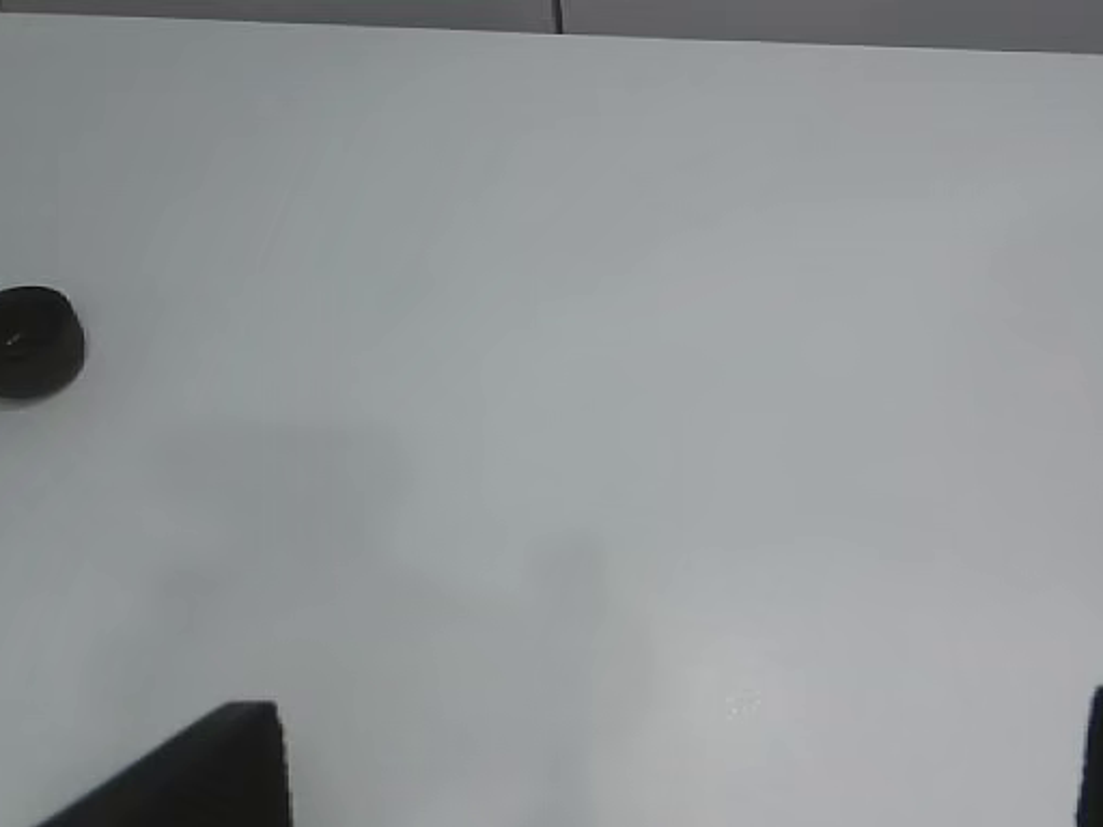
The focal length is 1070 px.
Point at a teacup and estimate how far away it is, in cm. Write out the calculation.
Location: (22, 345)
Endpoints: (26, 287), (26, 401)
Span in the image = 401 - 287 = 114 px
Real span: about 5.7 cm
Depth = focal length * real span / span in the image = 1070 * 5.7 / 114 = 53.5 cm
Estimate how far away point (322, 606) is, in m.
0.446
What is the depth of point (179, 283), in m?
0.557
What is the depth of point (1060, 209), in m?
0.638
